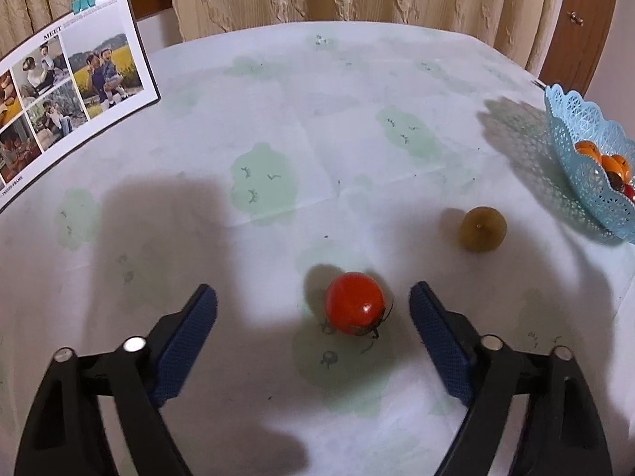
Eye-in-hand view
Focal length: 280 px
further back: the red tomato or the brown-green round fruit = brown-green round fruit
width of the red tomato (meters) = 0.026
